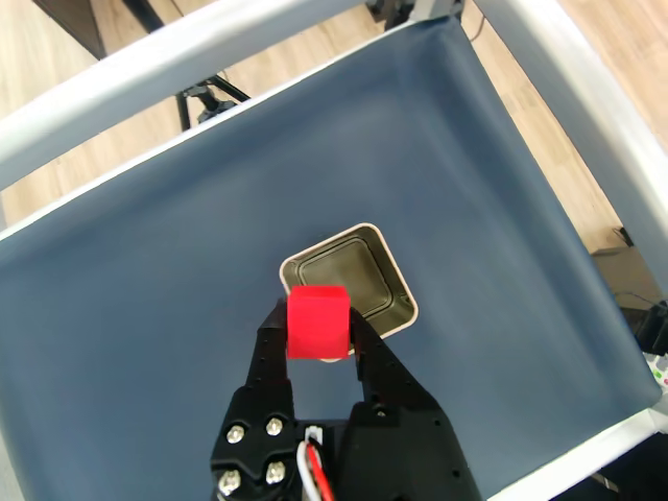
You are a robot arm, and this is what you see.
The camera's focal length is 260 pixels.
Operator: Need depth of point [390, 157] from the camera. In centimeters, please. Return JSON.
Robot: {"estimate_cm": 24.8}
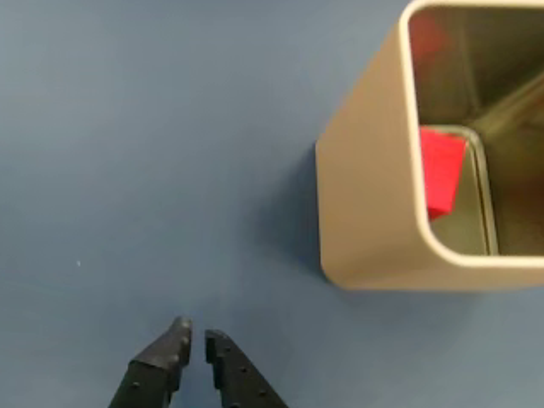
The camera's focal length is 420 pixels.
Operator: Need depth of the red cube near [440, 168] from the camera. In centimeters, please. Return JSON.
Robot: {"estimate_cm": 17.4}
